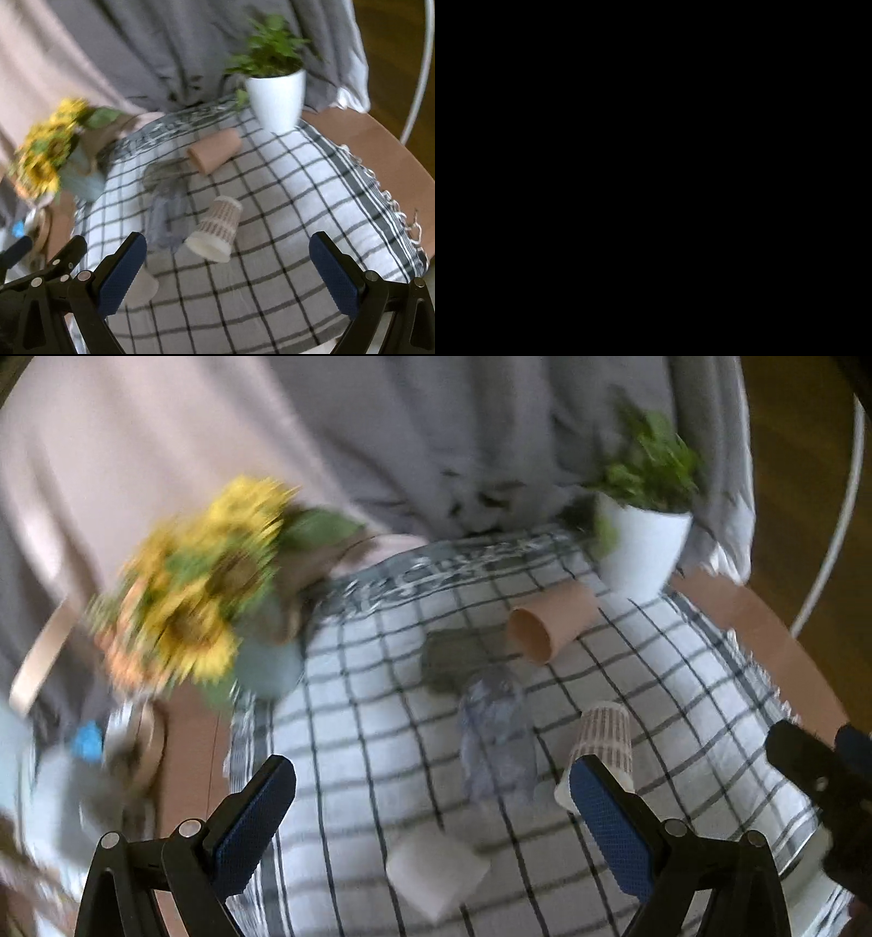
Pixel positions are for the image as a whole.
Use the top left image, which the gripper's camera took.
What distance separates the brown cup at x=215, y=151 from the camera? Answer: That's 15.8 inches.
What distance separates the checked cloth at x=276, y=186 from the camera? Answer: That's 14.6 inches.
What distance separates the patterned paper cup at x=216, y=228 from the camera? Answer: That's 11.0 inches.
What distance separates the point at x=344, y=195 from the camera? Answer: That's 12.3 inches.
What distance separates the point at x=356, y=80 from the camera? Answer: That's 15.4 inches.
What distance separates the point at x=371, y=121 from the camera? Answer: That's 16.1 inches.
